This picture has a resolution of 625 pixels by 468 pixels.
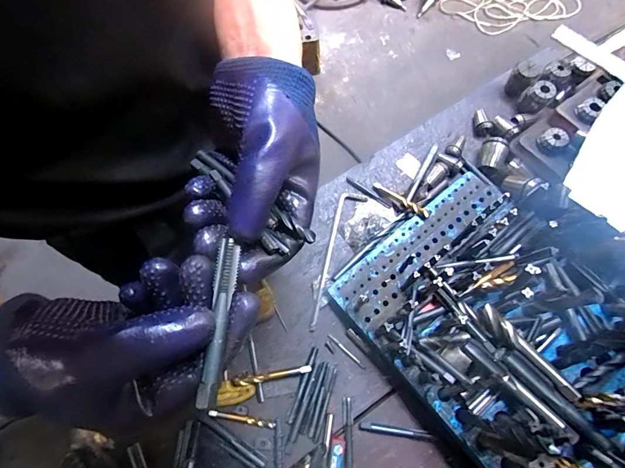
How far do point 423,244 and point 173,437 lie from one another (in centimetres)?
33.3

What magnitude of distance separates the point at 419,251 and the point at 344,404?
0.182m

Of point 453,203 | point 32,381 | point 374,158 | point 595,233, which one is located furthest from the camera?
point 374,158

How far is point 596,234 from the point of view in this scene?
33.4 centimetres

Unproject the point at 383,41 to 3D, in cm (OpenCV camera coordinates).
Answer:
(31.1, -84.8, 157.0)

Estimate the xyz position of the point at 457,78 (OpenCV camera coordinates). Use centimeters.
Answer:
(59.7, -64.0, 146.9)

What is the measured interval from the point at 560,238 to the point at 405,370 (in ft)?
0.683

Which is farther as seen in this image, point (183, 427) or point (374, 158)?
point (374, 158)

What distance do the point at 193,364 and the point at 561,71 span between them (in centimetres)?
53.9

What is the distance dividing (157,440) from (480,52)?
5.882 feet

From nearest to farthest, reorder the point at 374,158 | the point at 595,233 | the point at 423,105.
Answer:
the point at 595,233, the point at 374,158, the point at 423,105

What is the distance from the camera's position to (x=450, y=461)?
0.343 m

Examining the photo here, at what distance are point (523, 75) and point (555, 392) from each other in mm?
385

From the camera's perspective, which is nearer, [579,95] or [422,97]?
[579,95]

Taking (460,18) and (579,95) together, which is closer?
(579,95)

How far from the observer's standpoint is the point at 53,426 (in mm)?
366

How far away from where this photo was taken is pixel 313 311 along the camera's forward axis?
16.01 inches

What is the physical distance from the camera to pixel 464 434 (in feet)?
1.030

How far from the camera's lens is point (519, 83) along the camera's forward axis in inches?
18.56

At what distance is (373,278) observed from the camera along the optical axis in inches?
15.54

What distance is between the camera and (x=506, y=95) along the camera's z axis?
490 millimetres

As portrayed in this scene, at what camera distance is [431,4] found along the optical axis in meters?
1.594

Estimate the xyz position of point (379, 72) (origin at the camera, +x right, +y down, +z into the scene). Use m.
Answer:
(0.290, -0.703, 1.556)
